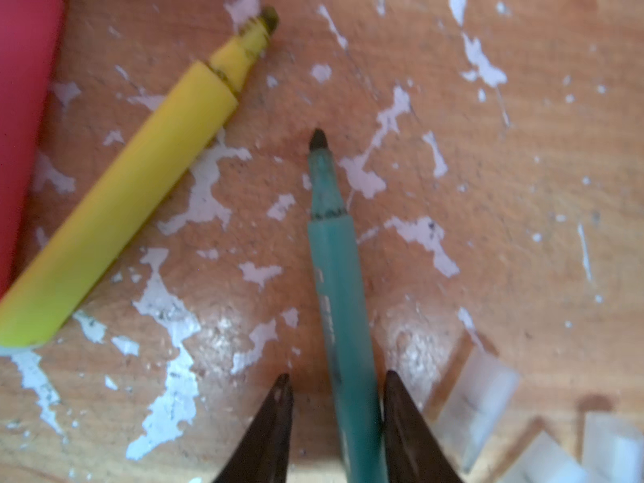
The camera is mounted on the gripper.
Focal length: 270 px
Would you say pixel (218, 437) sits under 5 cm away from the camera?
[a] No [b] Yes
[a]
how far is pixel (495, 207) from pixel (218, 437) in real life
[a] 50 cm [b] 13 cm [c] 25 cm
[b]
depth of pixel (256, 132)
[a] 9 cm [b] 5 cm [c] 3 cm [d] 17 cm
[a]
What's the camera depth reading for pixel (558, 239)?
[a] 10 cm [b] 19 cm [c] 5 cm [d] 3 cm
[a]
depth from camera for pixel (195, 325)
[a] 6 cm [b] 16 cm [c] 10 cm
[c]
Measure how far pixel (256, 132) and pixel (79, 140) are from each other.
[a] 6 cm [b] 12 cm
[a]
